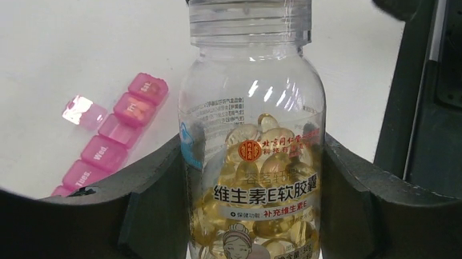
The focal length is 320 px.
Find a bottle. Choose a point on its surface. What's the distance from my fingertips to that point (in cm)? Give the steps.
Where the fingertips would meet: pixel (254, 132), depth ≈ 14.9 cm
Bottle: pixel (251, 103), depth ≈ 8.6 cm
Forward = object depth - fingertip depth = 8.6 - 14.9 = -6.3 cm
Right of the fingertips ≈ 0.0 cm
Down from the fingertips ≈ -1.5 cm
Distance = sqrt(forward^2 + right^2 + down^2) = sqrt((-6.3)^2 + 0.0^2 + (-1.5)^2) = 6.5 cm
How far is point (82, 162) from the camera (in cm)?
31.2
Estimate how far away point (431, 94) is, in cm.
36.6
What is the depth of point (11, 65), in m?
0.398
